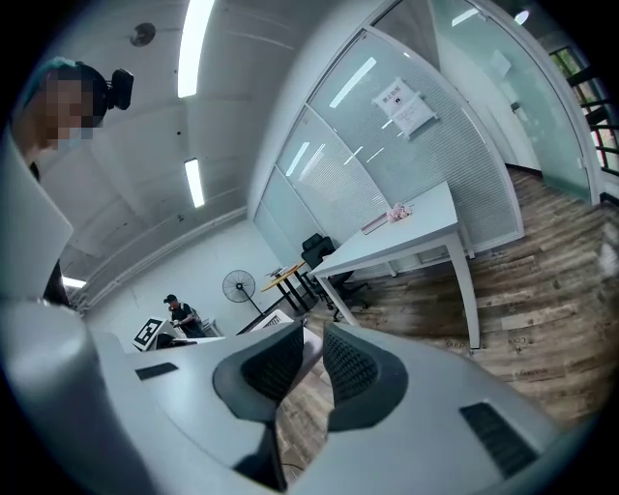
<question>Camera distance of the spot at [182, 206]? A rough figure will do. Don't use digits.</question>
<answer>nine feet</answer>
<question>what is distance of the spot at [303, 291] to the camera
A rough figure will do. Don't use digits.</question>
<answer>twelve feet</answer>
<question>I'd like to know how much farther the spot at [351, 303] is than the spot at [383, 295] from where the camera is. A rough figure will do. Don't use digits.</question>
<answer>one foot</answer>
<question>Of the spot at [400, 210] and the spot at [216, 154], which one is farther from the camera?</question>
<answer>the spot at [216, 154]</answer>
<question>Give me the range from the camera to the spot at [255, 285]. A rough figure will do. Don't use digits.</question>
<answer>twelve feet</answer>
